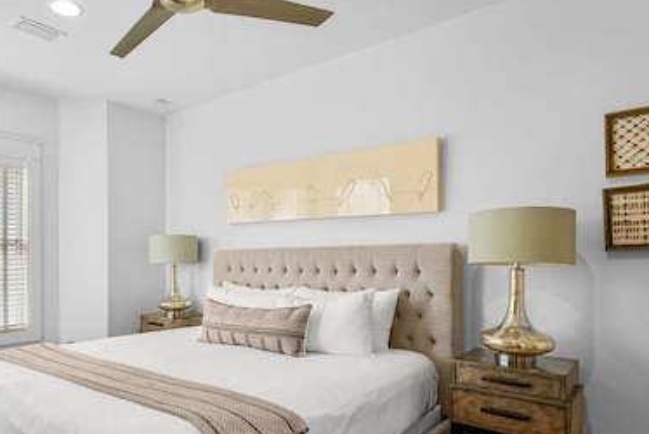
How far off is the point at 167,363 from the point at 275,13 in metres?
1.71

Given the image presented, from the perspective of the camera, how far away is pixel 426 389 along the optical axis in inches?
106

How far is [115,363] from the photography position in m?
2.21

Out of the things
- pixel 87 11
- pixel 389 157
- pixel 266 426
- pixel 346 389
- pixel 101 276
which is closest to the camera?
pixel 266 426

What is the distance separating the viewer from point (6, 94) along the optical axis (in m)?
3.80

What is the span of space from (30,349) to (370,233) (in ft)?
7.52

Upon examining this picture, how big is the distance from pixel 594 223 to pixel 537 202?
0.28 meters

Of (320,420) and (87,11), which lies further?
(87,11)

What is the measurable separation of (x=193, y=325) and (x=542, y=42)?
10.4 feet

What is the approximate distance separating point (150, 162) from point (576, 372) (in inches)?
149

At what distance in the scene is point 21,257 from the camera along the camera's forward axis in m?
3.84

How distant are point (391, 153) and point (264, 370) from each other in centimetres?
175

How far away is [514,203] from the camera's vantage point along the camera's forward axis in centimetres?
298

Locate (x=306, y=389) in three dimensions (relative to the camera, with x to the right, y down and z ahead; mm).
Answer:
(-84, 725, 1968)

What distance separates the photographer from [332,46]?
350 cm

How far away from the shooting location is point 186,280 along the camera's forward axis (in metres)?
4.46

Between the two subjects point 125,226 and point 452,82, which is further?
point 125,226

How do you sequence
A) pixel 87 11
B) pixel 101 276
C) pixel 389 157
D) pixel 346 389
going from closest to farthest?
pixel 346 389 → pixel 87 11 → pixel 389 157 → pixel 101 276

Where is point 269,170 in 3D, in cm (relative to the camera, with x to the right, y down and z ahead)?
(-47, -36, 393)

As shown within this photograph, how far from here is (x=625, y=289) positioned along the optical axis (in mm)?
2689

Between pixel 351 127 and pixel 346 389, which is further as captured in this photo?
pixel 351 127

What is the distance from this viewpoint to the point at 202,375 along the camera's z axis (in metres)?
2.11

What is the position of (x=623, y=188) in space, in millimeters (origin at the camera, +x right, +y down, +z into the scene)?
(1442, -120, 2707)
